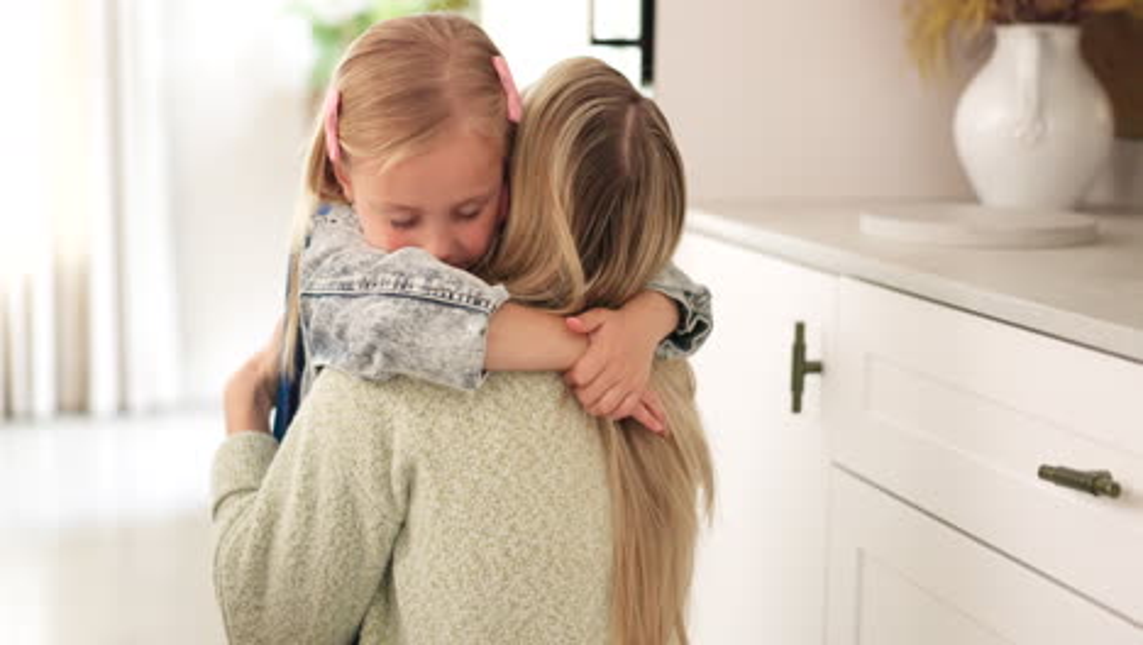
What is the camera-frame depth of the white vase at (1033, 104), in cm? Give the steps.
Edges: (1033, 24), (1033, 208)
Real span parallel to the image plane ≈ 25.1 cm
Span in the image = 208 - 24 = 184 px
Focal length ≈ 1500 px
Distance = focal length * real span / span in the image = 1500 * 25.1 / 184 = 204.6 cm
